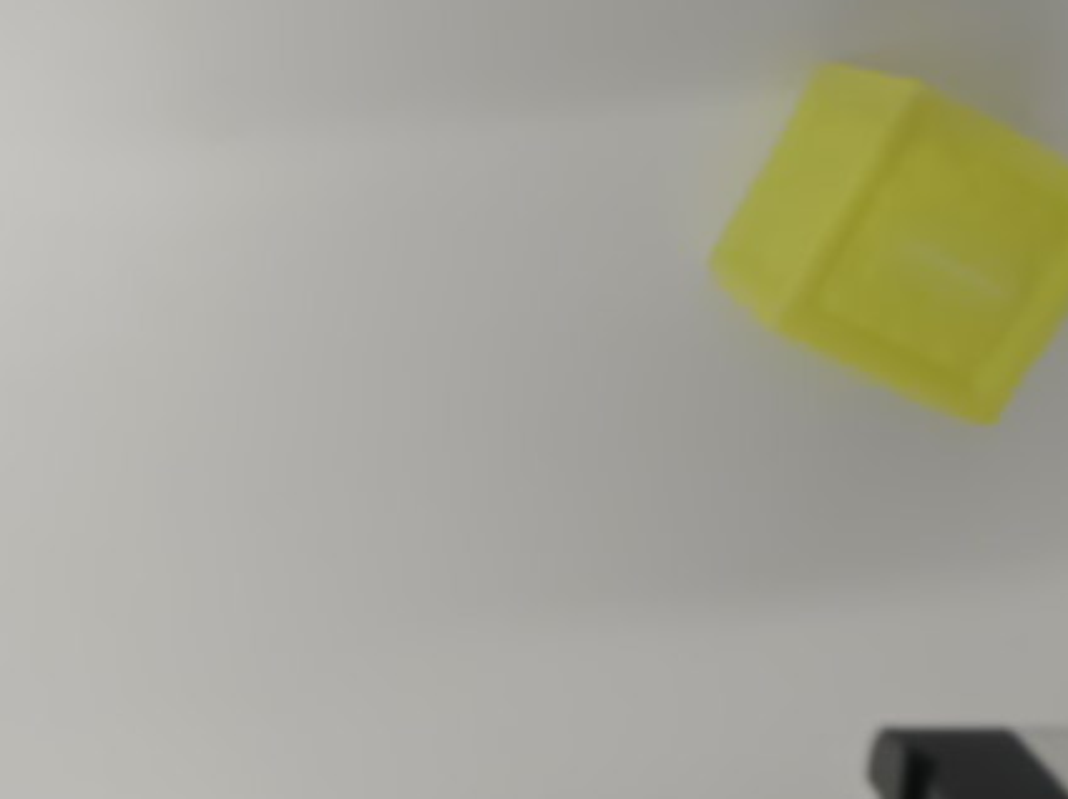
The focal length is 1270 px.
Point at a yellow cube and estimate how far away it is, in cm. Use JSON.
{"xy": [923, 242], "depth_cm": 25.4}
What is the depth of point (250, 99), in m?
0.296
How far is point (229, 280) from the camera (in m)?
0.310
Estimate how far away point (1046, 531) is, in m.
0.331
